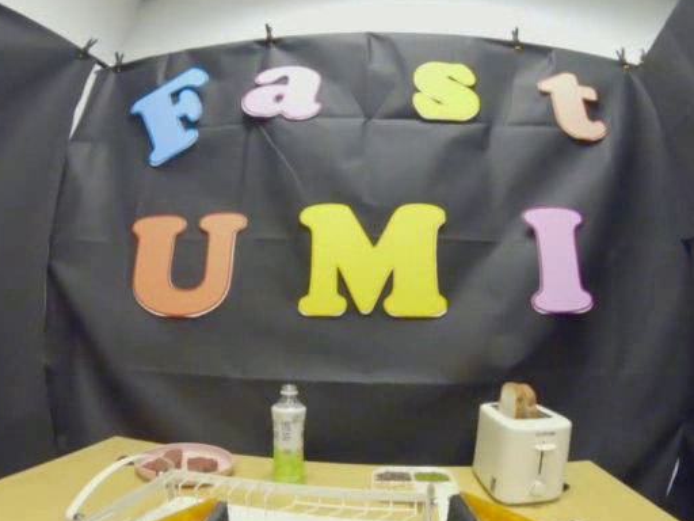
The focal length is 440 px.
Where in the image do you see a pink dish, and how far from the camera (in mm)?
(189, 456), 796 mm

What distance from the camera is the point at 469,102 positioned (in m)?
1.186

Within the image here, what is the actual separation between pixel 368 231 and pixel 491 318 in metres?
0.393

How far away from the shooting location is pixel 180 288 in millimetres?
1090

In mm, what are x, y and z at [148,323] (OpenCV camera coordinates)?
(-528, 175, 1066)

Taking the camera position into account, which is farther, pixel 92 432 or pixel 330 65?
pixel 330 65

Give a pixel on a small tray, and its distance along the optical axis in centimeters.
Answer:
(411,478), 74.3 centimeters

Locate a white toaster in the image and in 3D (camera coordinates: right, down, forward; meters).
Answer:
(521, 451), at (0.296, 0.352, 0.622)

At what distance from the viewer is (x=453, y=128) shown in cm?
115.7

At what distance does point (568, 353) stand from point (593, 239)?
1.163ft

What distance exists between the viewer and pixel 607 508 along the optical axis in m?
0.524

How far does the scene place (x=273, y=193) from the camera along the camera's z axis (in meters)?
1.144

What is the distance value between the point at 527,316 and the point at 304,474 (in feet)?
2.232

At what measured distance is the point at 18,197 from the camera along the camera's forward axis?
3.187 ft

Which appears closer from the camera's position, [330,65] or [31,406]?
[31,406]

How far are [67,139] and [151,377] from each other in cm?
92.4

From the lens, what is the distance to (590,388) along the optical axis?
0.958m

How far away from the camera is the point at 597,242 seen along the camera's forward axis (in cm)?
103.6

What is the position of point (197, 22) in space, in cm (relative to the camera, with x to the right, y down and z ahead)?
(-56.5, -110.8, 138.9)
